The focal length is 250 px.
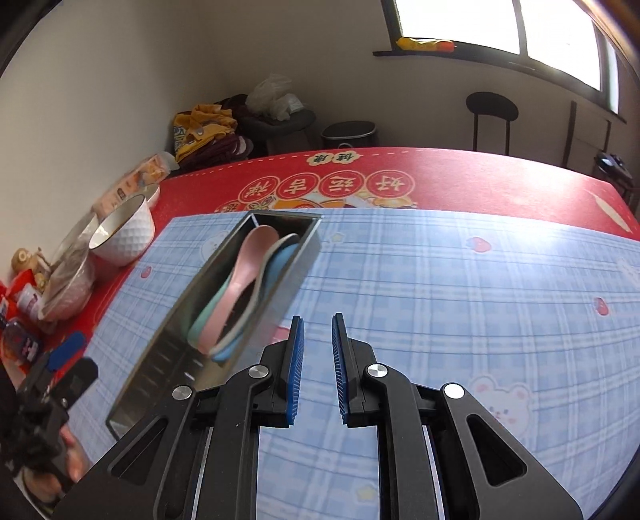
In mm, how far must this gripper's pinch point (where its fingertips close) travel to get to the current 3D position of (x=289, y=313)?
96

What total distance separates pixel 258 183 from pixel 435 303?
13.97 inches

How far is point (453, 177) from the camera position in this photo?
31.5cm

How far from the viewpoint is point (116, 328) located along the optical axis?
0.257 metres

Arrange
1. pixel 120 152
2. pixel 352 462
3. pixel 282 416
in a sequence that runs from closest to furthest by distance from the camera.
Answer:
pixel 282 416 < pixel 352 462 < pixel 120 152

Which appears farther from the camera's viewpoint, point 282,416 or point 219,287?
point 219,287

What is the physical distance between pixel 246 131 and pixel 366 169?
674 mm

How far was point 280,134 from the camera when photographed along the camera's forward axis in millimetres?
856

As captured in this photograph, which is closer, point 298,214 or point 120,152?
point 298,214

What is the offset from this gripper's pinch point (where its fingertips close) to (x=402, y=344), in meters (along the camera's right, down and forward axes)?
(0.067, 0.025, 0.049)

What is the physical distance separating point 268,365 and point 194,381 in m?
0.157

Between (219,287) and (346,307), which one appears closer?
(346,307)

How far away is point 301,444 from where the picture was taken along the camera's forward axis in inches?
5.60

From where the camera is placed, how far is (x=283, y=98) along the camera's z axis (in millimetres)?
813

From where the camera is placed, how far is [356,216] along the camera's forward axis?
0.296 metres

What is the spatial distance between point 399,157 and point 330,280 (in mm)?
286

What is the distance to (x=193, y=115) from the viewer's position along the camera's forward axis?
748 mm

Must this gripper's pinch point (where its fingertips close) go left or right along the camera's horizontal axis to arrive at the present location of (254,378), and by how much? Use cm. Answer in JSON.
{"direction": "left", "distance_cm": 2.1}

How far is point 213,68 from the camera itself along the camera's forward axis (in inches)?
33.93

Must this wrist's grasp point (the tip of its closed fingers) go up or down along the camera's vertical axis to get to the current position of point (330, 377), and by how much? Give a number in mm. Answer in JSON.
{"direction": "down", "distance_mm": 48}

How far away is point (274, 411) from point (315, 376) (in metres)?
0.121

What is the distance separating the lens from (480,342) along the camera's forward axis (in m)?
0.159

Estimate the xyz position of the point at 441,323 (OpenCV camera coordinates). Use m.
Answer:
(0.104, 0.047, 0.181)

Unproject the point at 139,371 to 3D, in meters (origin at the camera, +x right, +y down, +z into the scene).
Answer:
(-0.155, 0.093, 0.163)

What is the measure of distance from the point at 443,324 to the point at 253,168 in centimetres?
45.4

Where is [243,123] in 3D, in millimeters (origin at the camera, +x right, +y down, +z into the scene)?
(-276, -547, 811)

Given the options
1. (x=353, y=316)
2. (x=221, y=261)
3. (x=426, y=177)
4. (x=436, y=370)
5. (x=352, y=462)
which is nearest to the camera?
(x=352, y=462)
